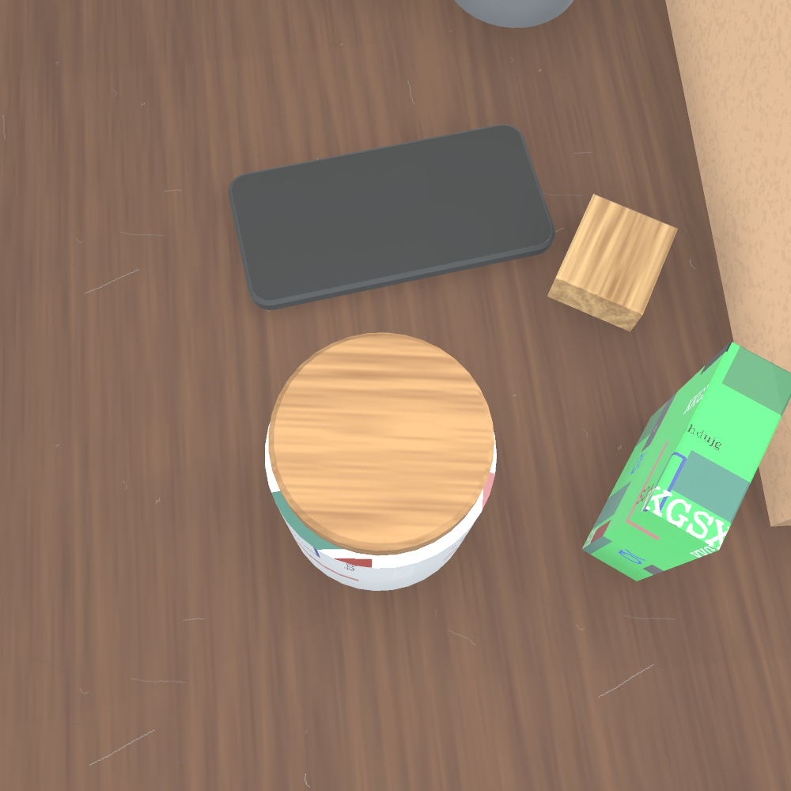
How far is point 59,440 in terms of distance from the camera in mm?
382

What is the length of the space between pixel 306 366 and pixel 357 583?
9.9 cm

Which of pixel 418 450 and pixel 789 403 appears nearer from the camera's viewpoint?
pixel 418 450

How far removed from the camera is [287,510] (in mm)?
291

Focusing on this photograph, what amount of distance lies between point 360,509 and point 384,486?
1.1 cm

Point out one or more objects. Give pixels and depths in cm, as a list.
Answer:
- box (692, 466): 28.9 cm
- jar (380, 459): 27.9 cm

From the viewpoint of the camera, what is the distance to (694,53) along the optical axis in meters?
0.434

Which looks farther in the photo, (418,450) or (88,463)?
(88,463)

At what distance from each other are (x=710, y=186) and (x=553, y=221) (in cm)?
7.9

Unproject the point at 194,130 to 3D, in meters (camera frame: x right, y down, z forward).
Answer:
(-0.102, -0.134, 0.435)

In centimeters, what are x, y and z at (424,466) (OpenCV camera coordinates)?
(0.9, 2.3, 27.8)

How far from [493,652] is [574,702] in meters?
0.038

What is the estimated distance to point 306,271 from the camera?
0.403m

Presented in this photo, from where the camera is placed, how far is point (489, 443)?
28.2 cm

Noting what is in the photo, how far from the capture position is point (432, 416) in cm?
28.4

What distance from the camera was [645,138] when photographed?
0.441 metres

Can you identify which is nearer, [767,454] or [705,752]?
[705,752]

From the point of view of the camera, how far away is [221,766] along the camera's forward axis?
34.2 cm
